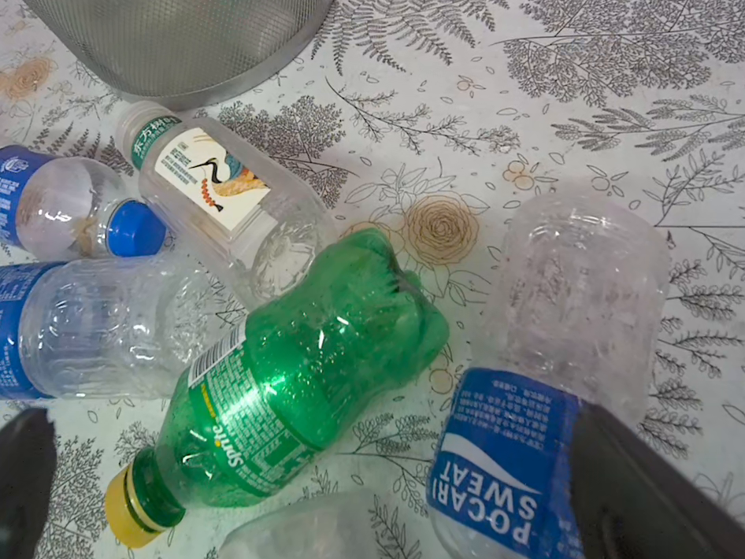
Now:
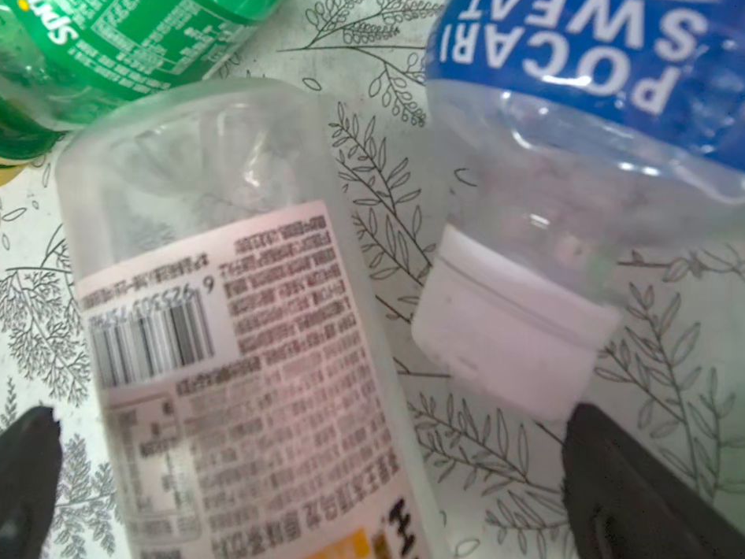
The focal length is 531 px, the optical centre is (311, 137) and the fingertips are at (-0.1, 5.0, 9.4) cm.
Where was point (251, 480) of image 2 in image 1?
out of view
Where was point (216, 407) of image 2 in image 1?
out of view
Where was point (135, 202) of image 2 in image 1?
out of view
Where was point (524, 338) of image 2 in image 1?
out of view
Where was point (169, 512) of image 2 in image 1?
out of view
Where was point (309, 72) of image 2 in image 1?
[355, 471]
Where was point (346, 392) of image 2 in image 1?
out of view
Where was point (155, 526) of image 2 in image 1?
out of view
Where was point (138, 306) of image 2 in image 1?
out of view
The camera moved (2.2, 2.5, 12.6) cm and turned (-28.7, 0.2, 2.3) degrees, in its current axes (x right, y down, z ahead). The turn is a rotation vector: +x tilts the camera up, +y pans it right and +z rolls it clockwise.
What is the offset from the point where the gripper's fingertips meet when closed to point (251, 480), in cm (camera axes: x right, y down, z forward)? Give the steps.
In image 1: out of view, so can't triangulate
Estimated depth ≈ 8.2 cm
Right of the camera ≈ -0.9 cm
Down from the camera ≈ 4.9 cm
Offset = (right, down, depth) - fingertips = (-0.9, 4.9, 8.2) - (-0.1, 5.0, 9.4) = (-0.8, -0.1, -1.2) cm
Between the fingers? yes
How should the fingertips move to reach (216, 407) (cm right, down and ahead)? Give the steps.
In image 1: out of view, so can't triangulate
Estimated depth ≈ 8.3 cm
Right of the camera ≈ -1.5 cm
Down from the camera ≈ 4.0 cm
Offset = (right, down, depth) - fingertips = (-1.5, 4.0, 8.3) - (-0.1, 5.0, 9.4) = (-1.4, -1.0, -1.1) cm
Between the fingers? maybe
